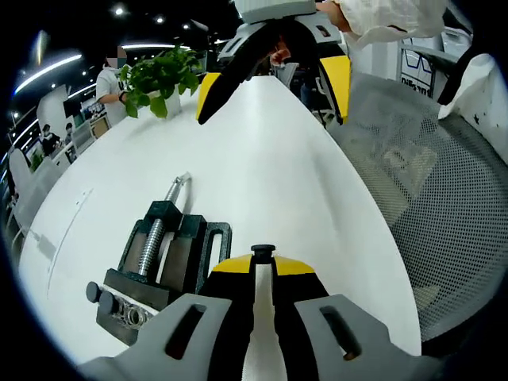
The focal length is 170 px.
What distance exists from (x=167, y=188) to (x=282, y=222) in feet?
0.613

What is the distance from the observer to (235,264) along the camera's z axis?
0.095 meters

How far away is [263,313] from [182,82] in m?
0.713

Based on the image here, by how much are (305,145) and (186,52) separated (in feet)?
1.892

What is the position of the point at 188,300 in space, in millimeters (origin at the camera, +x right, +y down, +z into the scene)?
(-31, 50, 56)

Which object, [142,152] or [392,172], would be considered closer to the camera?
[392,172]

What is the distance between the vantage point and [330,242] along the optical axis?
15.8 cm

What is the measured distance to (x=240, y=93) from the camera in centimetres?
76.2

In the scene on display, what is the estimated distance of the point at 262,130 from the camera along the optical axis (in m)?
0.381

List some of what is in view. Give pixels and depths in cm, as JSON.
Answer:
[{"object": "potted plant", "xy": [155, 75], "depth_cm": 41.3}, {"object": "black rubber stopper", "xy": [264, 250], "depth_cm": 12.1}]

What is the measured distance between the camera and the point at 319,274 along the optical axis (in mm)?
134

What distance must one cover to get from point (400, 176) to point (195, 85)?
719 millimetres

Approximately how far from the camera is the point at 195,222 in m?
0.161

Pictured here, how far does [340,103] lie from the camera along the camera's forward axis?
83mm

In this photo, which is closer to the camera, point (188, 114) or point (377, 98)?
point (377, 98)

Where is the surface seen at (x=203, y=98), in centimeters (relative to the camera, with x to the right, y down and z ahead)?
(-4.7, -7.4, 12.2)

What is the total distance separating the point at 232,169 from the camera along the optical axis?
0.871 feet

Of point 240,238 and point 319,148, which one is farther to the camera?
point 319,148
